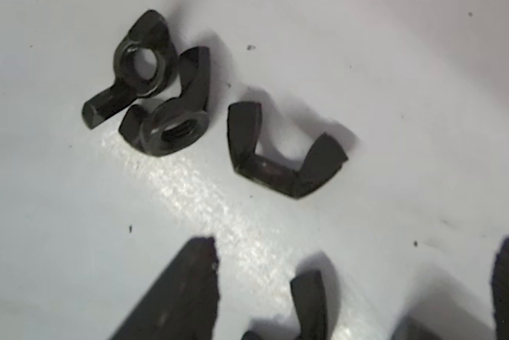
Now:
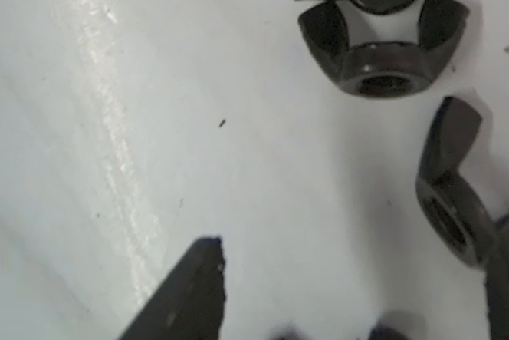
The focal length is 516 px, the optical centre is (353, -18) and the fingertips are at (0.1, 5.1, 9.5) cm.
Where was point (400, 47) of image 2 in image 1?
[171, 103]
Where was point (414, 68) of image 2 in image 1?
[188, 109]
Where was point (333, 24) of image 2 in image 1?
[134, 119]
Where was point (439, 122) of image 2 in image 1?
[226, 127]
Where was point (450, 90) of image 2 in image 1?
[230, 100]
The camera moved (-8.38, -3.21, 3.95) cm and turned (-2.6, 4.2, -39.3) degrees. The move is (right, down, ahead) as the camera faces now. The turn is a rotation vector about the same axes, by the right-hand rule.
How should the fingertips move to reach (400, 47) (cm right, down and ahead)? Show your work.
Match in image 1: (171, 103)
Lens distortion: small
Without the rotation = (171, 103) rotated by (2.6, -4.2, 39.3) degrees = (102, -75)
Parallax in x = 102 − 400 = -298 px
Pixels from centre = 102 − 353 = -251 px
Depth = (focal length × move right − pixels from centre × move ahead) ÷ parallax = (516 × (-8.38) − (-251) × 3.95) ÷ (-298) = (-4324.08 − (-991.45)) ÷ (-298) = -3332.63 ÷ (-298) = 11.2 cm
Right of the camera = (x − centre x) × depth ÷ focal length = (400 − 353) × 11.2 ÷ 516 = 1.0 cm
Down from the camera = (y − centre y) × depth ÷ focal length = (47 − (-18)) × 11.2 ÷ 516 = 1.4 cm
Offset = (right, down, depth) − fingertips = (1.0, 1.4, 11.2) − (0.1, 5.1, 9.5) = (0.9, -3.7, 1.7) cm
Between the fingers? no
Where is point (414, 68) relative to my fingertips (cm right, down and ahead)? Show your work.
Match in image 1: (188, 109)
Lens distortion: small
Without the rotation = (188, 109) rotated by (2.6, -4.2, 39.3) degrees = (112, -59)
Parallax in x = 112 − 414 = -302 px
Pixels from centre = 112 − 353 = -241 px
Depth = (focal length × move right − pixels from centre × move ahead) ÷ parallax = (516 × (-8.38) − (-241) × 3.95) ÷ (-302) = (-4324.08 − (-951.95)) ÷ (-302) = -3372.13 ÷ (-302) = 11.2 cm
Right of the camera ≈ 1.3 cm
Down from the camera ≈ 1.7 cm
Offset = (right, down, depth) − fingertips = (1.3, 1.7, 11.2) − (0.1, 5.1, 9.5) = (1.2, -3.4, 1.7) cm
Between the fingers? no
